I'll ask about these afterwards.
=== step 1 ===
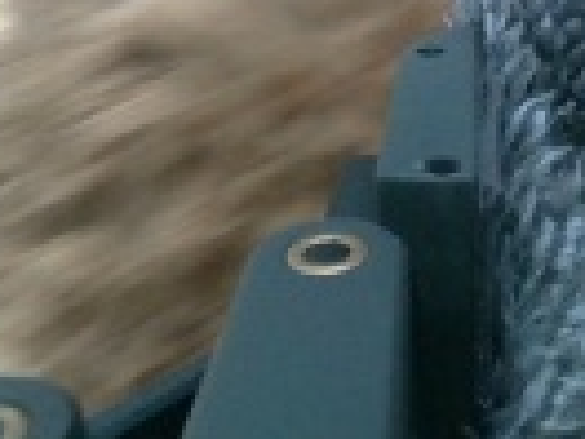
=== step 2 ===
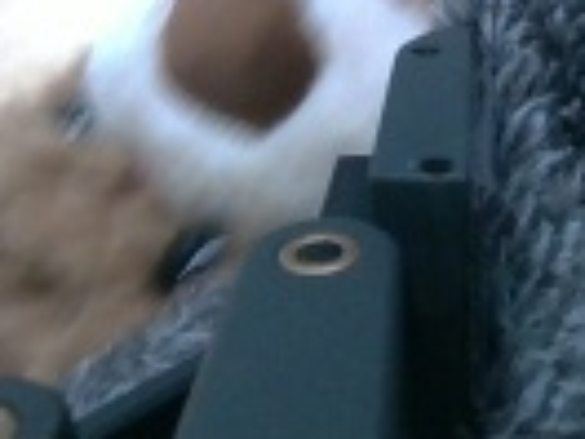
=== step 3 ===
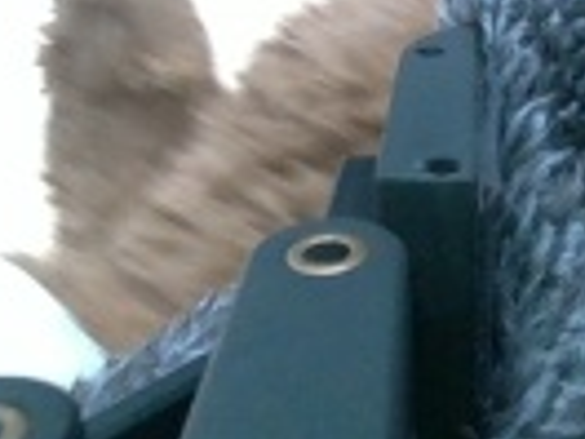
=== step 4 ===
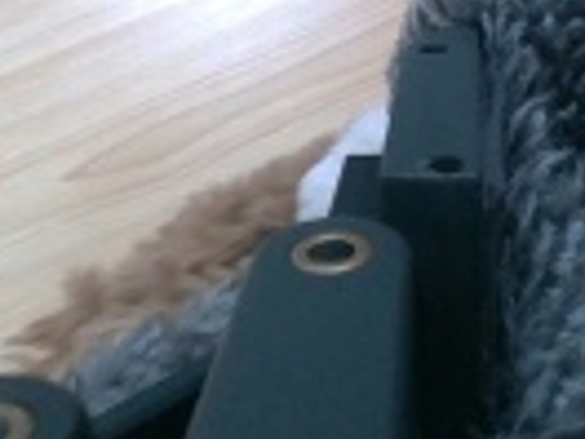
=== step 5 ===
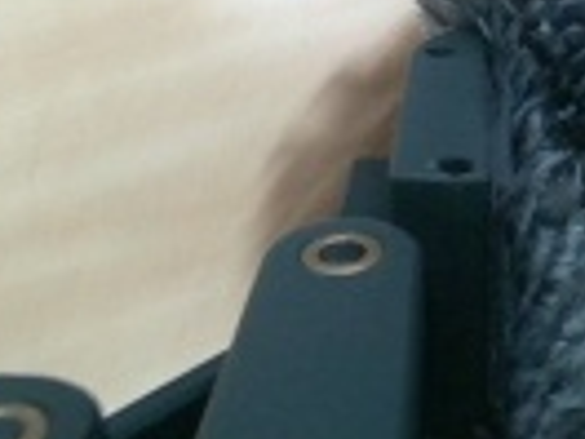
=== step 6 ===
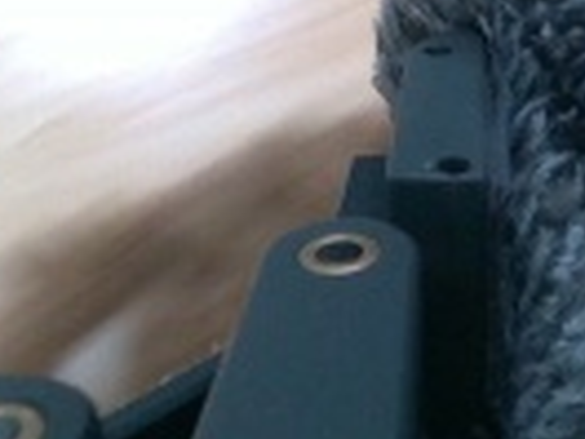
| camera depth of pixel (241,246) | 11.3 inches |
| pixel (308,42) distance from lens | 13.2 inches |
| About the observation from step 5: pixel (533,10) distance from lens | 4.0 inches |
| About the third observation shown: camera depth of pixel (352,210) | 3.6 inches |
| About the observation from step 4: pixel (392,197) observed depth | 3.3 inches |
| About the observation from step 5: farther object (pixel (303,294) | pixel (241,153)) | Pixel (241,153) |
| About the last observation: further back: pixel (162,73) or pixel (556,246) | Pixel (162,73) |
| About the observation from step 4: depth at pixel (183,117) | 11.4 inches |
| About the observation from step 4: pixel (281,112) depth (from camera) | 11.2 inches |
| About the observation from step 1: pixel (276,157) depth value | 5.1 inches |
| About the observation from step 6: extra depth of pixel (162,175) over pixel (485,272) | 8.6 inches |
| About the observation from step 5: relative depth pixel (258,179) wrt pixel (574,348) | 6.0 inches |
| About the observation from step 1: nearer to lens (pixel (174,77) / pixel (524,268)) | Pixel (524,268) |
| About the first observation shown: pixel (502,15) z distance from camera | 4.0 inches |
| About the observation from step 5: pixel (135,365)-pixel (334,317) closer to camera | Pixel (334,317) |
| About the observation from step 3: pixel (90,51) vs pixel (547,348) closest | Pixel (547,348) |
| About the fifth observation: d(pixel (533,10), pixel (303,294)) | 1.8 inches |
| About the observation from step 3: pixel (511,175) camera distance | 3.8 inches |
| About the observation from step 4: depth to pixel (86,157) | 11.3 inches |
